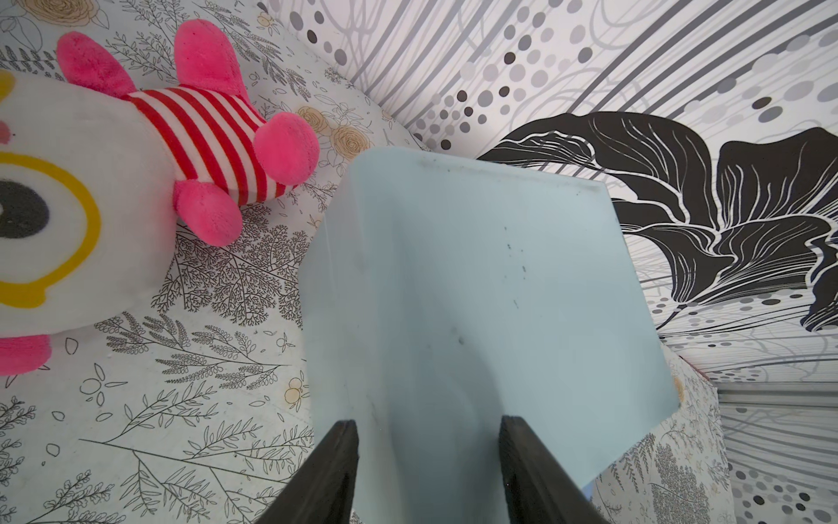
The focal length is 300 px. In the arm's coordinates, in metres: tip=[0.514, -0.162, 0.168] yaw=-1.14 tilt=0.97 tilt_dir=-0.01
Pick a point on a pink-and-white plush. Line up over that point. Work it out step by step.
Pink-and-white plush: pixel (90, 180)
Spot straight below the gripper: (424, 430)
Gap right in the image ≈ -0.126 m
Gap up in the image ≈ 0.094 m
Image right, in the arm's axes = (cos(yaw), sin(yaw)) = (cos(-1.14), sin(-1.14)) = (0.418, -0.909)
Image up, in the arm's axes = (-sin(yaw), cos(yaw)) = (0.909, 0.418)
Move = gap right × image right + gap up × image up = -0.126 × (0.418, -0.909) + 0.094 × (0.909, 0.418) = (0.033, 0.154) m
New position = tip + move = (0.514, -0.162) + (0.033, 0.154) = (0.547, -0.008) m
Distance to move = √(0.033² + 0.154²) = 0.157 m
Lined up to begin with (within 0.02 m)? 0.157 ≥ 0.02, so no
